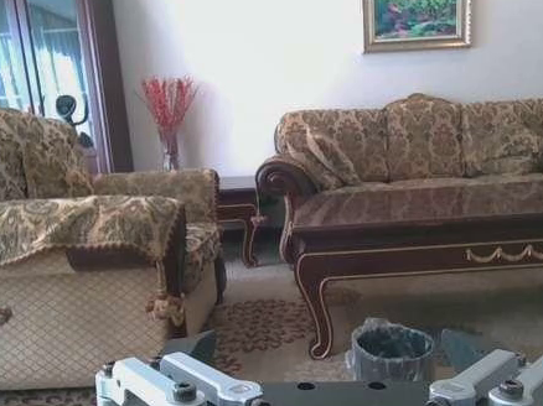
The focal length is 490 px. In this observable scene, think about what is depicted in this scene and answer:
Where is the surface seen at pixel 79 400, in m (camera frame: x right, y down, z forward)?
(-0.625, 0.648, 1.604)

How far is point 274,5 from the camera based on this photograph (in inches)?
139.41

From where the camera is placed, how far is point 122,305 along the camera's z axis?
1526 millimetres

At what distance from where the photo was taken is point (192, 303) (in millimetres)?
1864

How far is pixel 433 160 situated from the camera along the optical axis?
10.848 ft

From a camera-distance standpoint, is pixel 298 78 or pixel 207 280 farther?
pixel 298 78

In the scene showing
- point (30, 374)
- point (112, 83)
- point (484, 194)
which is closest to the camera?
point (30, 374)

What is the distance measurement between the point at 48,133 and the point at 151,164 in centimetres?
148.6

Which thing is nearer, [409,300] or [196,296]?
[196,296]

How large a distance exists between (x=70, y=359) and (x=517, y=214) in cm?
155.6

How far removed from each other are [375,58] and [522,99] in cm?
107.2

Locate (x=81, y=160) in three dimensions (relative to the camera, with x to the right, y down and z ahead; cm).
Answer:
(-83.5, -18.6, 222.4)

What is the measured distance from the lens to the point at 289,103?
3637 millimetres

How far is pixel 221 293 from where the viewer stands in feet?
7.94

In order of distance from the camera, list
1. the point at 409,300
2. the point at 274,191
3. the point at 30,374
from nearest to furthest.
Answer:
the point at 30,374, the point at 409,300, the point at 274,191

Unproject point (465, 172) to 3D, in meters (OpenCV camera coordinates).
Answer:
(1.332, -0.208, 3.275)

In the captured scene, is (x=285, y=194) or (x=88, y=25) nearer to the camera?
(x=285, y=194)

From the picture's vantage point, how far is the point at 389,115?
3.39 m

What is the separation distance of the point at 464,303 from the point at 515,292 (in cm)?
29.8

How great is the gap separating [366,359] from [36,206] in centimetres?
101.2

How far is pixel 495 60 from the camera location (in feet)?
11.46

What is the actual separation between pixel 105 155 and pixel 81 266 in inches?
82.03

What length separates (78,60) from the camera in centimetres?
337.7
